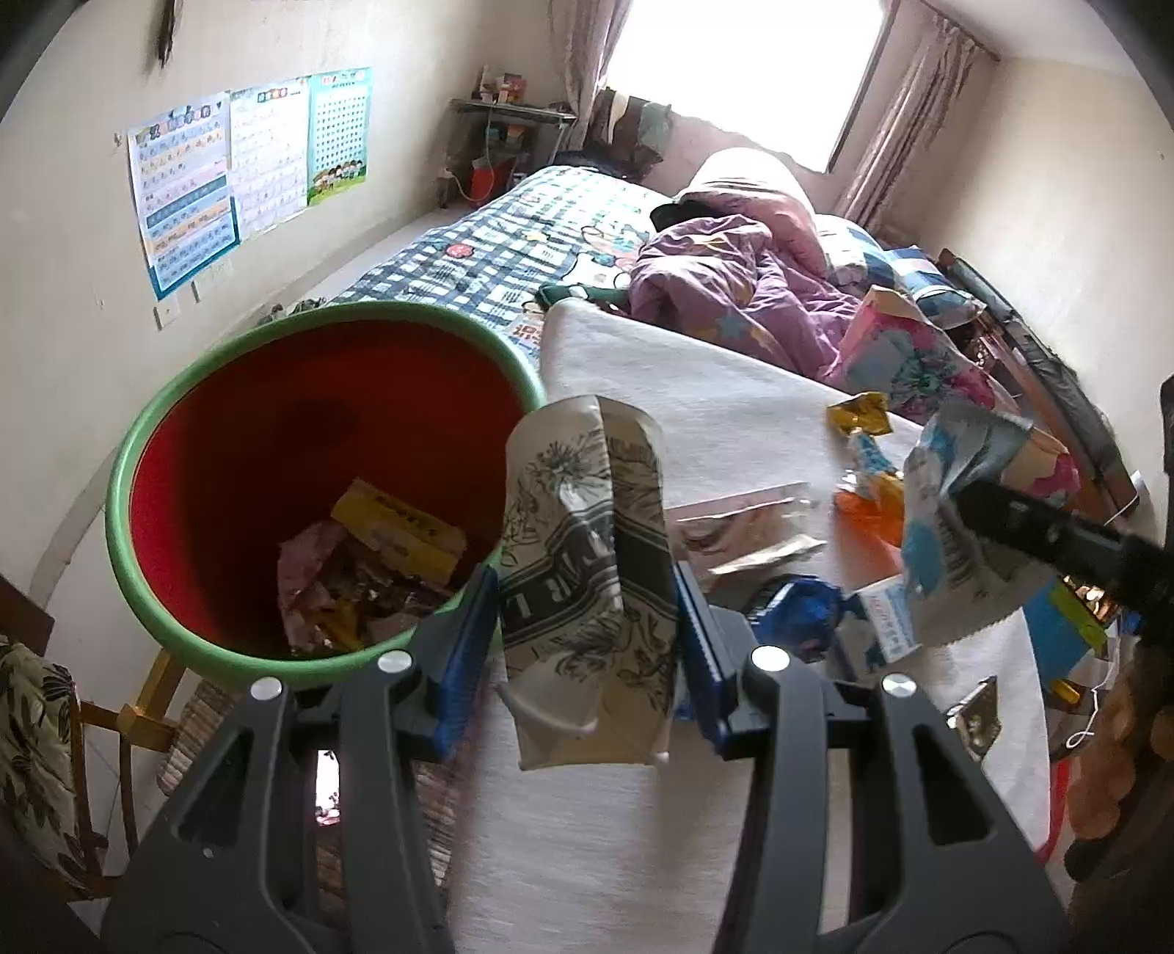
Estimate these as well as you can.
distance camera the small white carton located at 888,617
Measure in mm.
Estimated at 209 millimetres.
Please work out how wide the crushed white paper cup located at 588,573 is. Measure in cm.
Approximately 4.0 centimetres.
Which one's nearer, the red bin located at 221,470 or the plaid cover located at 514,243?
The red bin is nearer the lens.
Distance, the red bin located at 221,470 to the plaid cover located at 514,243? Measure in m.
The distance is about 1.151 metres.
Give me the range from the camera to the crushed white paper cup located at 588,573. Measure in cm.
It's 9.4 centimetres away.
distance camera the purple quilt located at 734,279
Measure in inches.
The purple quilt located at 734,279 sits about 39.7 inches away.
